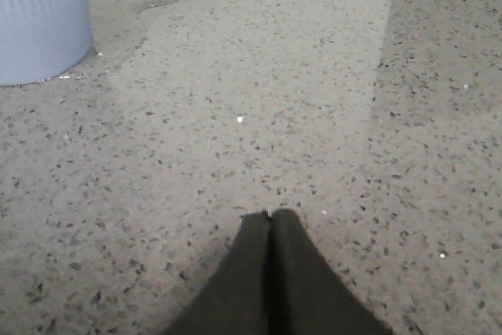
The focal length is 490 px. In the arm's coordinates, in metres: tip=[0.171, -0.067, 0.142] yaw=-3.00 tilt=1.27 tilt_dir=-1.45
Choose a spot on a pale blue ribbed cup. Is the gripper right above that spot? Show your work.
Pale blue ribbed cup: pixel (22, 30)
Going straight down, the gripper lands at: (272, 328)
Error right in the image ≈ -0.099 m
Error up in the image ≈ 0.101 m
Image right, in the arm's axes = (cos(yaw), sin(yaw)) = (cos(-3.00), sin(-3.00)) = (-0.990, -0.141)
Image up, in the arm's axes = (-sin(yaw), cos(yaw)) = (0.141, -0.990)
Move = error right * image right + error up * image up = -0.099 * (-0.990, -0.141) + 0.101 * (0.141, -0.990) = (0.112, -0.086) m
New position = tip + move = (0.171, -0.067) + (0.112, -0.086) = (0.283, -0.153) m
Length of the move = sqrt(0.112^2 + (-0.086)^2) = 0.141 m
Lined up (within 0.02 m)? 0.141 >= 0.02, so no
